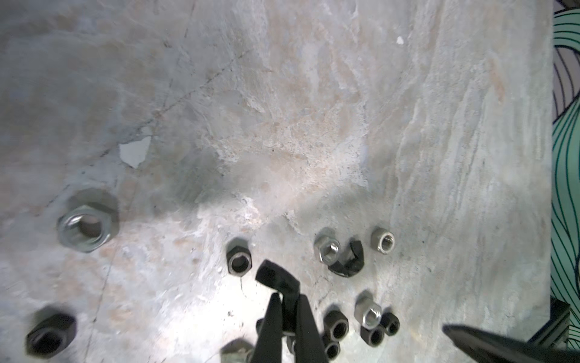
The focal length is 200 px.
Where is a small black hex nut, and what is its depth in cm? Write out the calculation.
Location: (238, 256)
Edge pixels: (237, 246), (241, 276)
Span in the image = sqrt((241 - 237)**2 + (276 - 246)**2) = 30 px
Actual span ~ 2.1 cm
Depth = focal length * actual span / span in the image = 200 * 2.1 / 30 = 14.0 cm
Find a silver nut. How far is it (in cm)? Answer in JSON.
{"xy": [87, 227], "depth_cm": 12.1}
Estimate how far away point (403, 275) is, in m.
0.226
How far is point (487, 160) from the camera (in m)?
0.266
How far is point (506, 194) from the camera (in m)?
0.288
